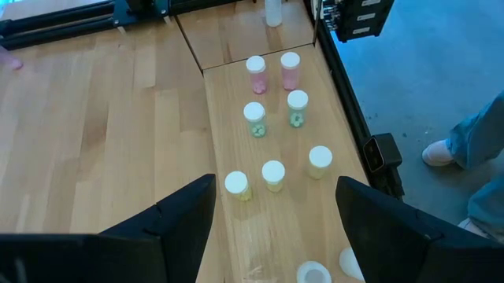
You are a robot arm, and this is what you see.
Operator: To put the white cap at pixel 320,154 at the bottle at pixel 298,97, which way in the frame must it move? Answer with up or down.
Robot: Up.
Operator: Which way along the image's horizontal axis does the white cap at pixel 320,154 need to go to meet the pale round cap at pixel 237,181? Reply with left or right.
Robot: Left.
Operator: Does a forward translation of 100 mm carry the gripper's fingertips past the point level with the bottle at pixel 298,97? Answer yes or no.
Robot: No.
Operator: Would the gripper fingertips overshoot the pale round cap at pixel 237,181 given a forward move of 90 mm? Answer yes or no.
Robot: No.
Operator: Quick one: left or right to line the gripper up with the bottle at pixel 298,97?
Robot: Right.
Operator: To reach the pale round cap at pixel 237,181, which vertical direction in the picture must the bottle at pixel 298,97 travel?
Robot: Down.
